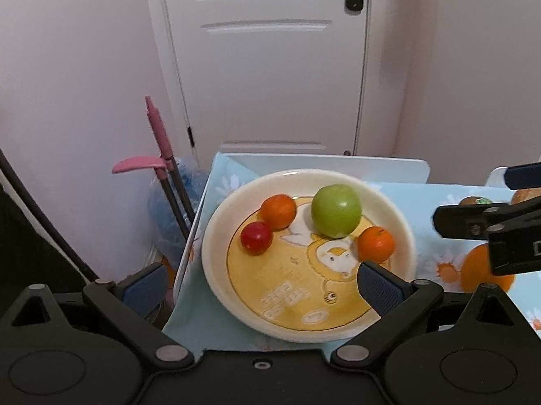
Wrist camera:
Of the two objects the small orange at column 279, row 208 and the green apple, which is shorter lengthwise in real life?
the small orange
Relative to the small orange at column 279, row 208, how far left/right, up/down and forward/back is the green apple at column 336, row 210, using the camera's directions?
0.054 metres right, 0.001 metres down, 0.018 metres back
